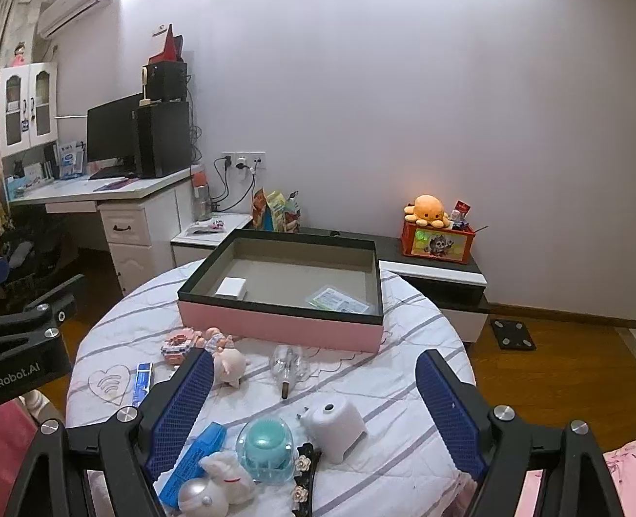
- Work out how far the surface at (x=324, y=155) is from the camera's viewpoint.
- approx. 1.433 m
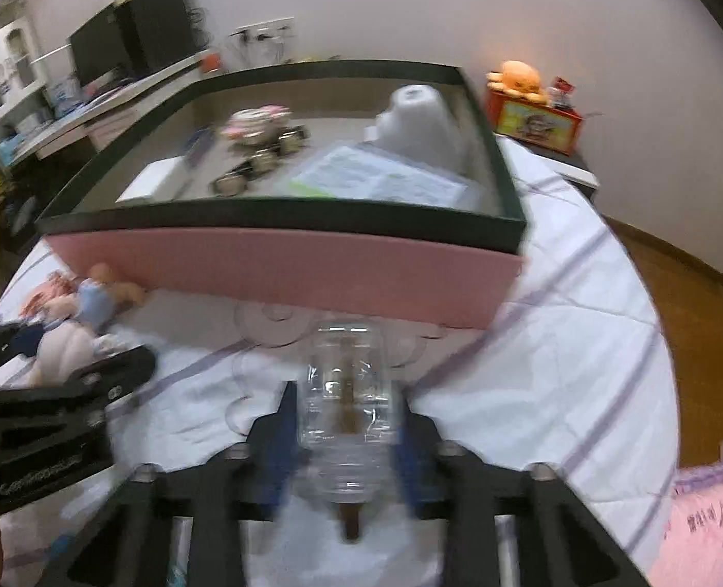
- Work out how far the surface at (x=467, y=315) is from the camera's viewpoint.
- approx. 0.127 m
